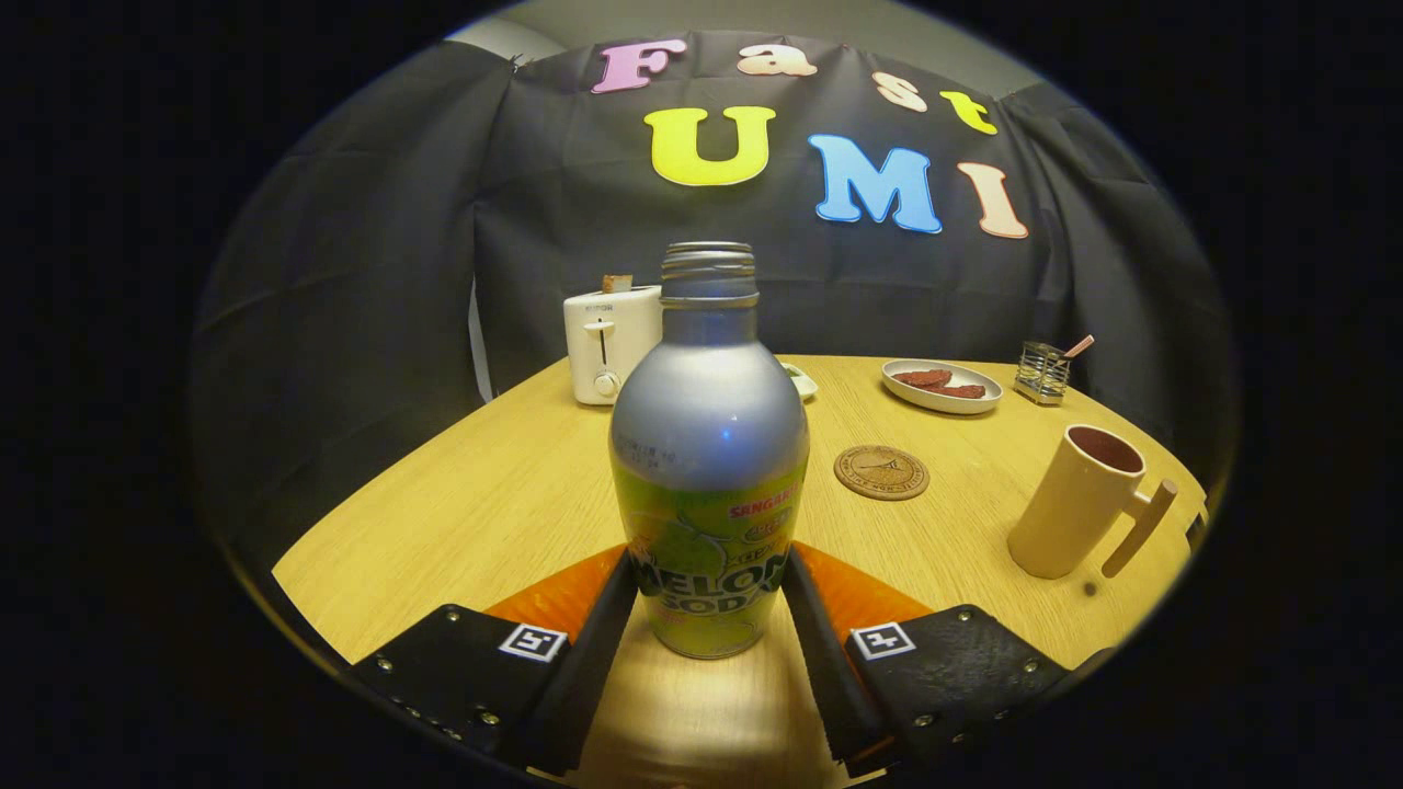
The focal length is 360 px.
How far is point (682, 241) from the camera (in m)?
0.675
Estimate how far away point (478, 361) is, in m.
0.774
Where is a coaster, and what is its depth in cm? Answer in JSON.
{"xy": [881, 471], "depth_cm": 30.2}
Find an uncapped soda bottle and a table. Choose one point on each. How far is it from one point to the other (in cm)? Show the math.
Uncapped soda bottle: at (710, 461), depth ≈ 8.5 cm
Table: at (481, 494), depth ≈ 27.1 cm
Gap across the image ≈ 22.4 cm
Depth gap = 27.1 − 8.5 = 18.6 cm
Total distance = √(gap across the image² + depth gap²) = √(22.4² + 18.6²) = 29.1 cm
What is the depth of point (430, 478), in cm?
29.0
